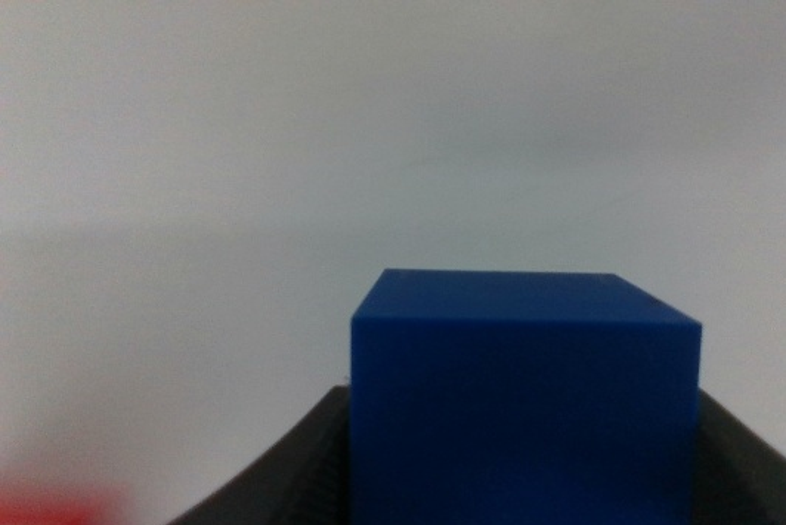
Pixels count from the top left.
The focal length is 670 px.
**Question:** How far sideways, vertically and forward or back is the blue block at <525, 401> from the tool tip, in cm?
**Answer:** right 0.2 centimetres; up 0.8 centimetres; forward 0.0 centimetres

